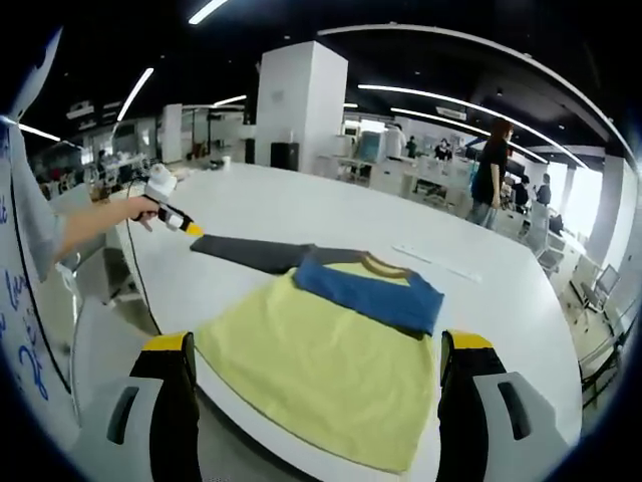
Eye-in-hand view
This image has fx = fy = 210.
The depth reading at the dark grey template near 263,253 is 51.9 cm.
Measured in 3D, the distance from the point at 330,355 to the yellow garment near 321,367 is 2.5 cm.
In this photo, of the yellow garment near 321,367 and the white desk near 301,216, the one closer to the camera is the yellow garment.
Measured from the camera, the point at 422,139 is 546.0 cm away.
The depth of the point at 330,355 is 28.8 cm.
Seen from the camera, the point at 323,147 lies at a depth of 313.5 cm.
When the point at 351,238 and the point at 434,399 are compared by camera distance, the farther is the point at 351,238.
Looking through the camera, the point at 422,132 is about 538.0 cm away.
